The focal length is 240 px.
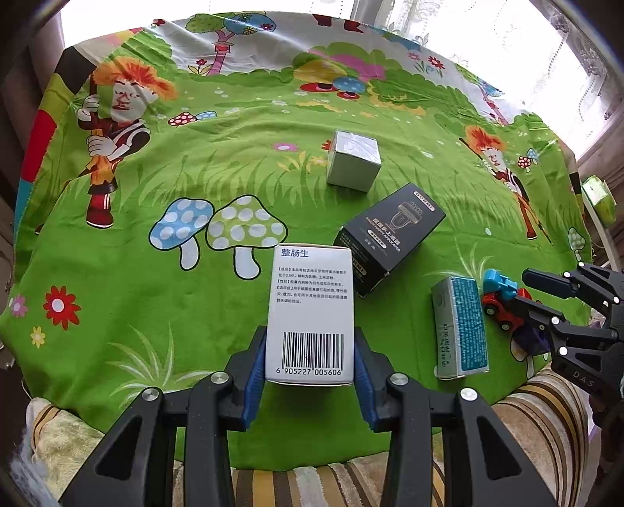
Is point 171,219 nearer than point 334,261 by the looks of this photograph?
No

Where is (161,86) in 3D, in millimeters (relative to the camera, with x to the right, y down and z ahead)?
(-196, -246, 206)

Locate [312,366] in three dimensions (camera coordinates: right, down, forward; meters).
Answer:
(0.002, 0.041, 0.097)

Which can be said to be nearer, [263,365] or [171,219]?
[263,365]

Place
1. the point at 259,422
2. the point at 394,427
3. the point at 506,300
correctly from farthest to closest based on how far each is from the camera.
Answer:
the point at 506,300 > the point at 259,422 > the point at 394,427

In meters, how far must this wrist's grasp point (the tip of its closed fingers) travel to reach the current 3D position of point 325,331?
0.028

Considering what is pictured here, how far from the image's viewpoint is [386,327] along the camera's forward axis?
153 mm

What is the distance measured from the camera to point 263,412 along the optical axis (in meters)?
0.118

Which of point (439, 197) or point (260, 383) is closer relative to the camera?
point (260, 383)

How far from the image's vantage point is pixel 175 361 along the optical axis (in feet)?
0.391

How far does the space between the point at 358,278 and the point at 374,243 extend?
0.086 feet

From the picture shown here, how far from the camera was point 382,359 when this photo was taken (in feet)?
0.297

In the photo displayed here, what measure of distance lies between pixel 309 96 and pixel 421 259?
0.285m

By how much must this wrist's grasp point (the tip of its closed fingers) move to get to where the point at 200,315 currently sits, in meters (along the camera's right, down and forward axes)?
(-0.065, -0.007, 0.005)

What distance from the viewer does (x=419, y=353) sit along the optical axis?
0.483 feet

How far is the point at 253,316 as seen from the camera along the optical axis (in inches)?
5.61

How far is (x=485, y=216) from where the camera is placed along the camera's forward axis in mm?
229

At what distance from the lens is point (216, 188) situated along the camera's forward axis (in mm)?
180

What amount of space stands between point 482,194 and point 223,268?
0.323 m

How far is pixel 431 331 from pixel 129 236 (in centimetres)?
23.6

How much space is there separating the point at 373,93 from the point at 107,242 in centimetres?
42.7

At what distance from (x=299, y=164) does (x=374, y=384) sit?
0.195m

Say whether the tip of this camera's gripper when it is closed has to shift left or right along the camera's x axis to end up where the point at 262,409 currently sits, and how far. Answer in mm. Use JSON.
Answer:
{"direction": "left", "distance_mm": 26}

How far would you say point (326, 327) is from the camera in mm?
105

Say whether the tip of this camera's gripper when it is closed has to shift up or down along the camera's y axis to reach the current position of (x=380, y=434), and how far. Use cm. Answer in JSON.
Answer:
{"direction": "down", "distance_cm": 6.8}

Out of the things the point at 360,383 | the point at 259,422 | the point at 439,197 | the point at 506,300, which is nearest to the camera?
the point at 360,383

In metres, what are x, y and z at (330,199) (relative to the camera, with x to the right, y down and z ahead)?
(0.019, -0.059, 0.195)
